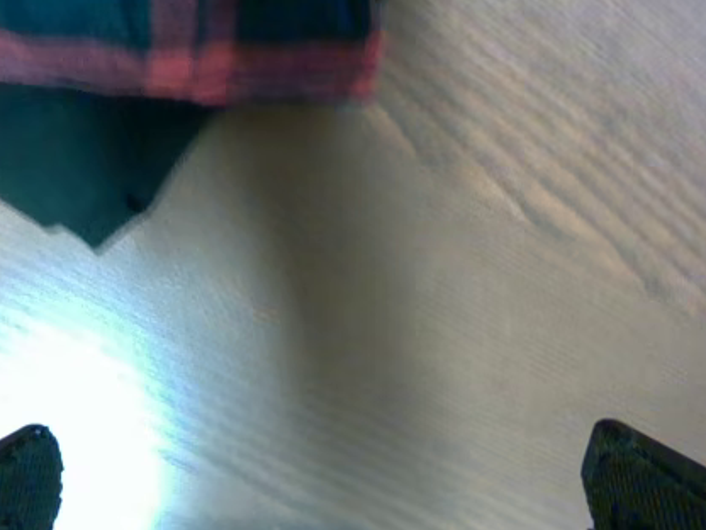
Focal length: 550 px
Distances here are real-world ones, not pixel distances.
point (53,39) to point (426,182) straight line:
17.7 centimeters.
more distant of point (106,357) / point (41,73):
Point (106,357).
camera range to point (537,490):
31.3 centimeters.
